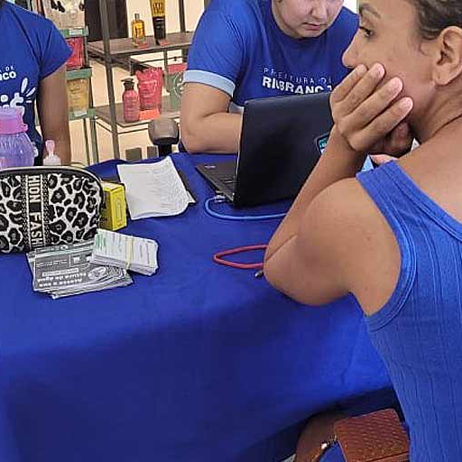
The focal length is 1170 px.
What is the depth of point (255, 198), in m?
2.035
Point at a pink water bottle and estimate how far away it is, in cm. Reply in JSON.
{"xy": [12, 140], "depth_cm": 205.4}
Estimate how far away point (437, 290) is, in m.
1.464
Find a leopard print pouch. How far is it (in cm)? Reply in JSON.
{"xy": [30, 208], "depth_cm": 183.1}
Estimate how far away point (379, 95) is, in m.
1.606
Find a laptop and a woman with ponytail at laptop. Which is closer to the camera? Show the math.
Laptop: pixel (273, 149), depth ~ 199.1 cm
Woman with ponytail at laptop: pixel (269, 36), depth ~ 248.7 cm
Depths: 199.1 < 248.7
Closer: laptop
